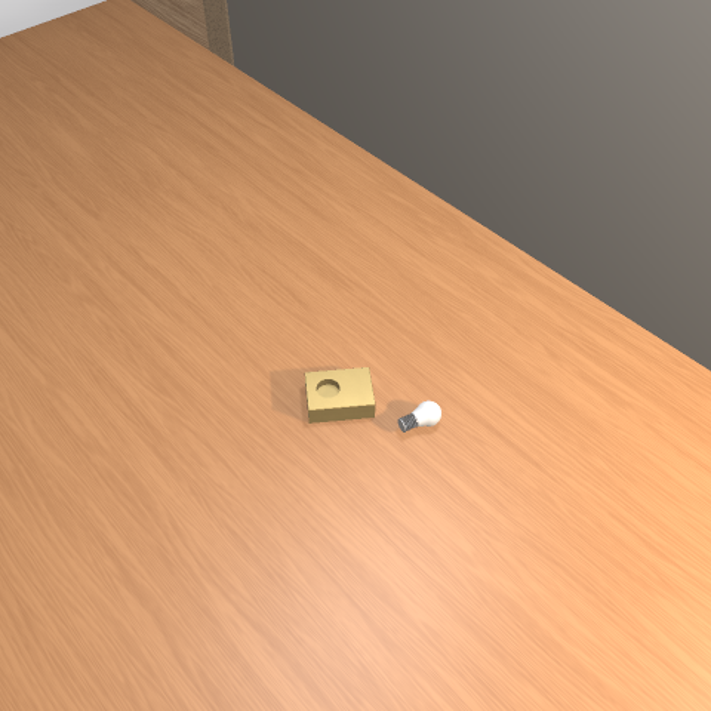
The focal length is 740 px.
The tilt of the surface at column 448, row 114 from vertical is 0 degrees.
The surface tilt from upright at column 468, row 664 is 90 degrees.
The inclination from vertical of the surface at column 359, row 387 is 90 degrees.
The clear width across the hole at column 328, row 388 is 0.9 inches.
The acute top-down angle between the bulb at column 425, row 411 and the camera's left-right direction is 28 degrees.
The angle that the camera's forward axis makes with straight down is 40 degrees.
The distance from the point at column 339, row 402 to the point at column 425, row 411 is 3.1 inches.
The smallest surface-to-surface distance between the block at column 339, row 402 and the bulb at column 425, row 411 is 0.9 inches.
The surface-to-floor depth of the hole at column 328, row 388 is 0.3 inches.
